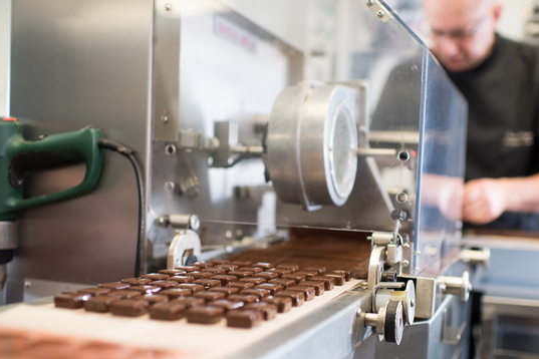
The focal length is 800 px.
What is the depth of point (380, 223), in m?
0.958
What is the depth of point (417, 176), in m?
0.939
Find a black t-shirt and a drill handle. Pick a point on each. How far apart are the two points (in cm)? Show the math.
Black t-shirt: pixel (520, 121), depth ≈ 178.8 cm
Drill handle: pixel (55, 158), depth ≈ 96.8 cm
Offset in the image plane ≈ 80.8 cm
Depth offset = 178.8 − 96.8 = 82.0 cm
Total distance = √(offset in the image plane² + depth offset²) = √(80.8² + 82.0²) = 115.1 cm
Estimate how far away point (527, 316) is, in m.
1.408
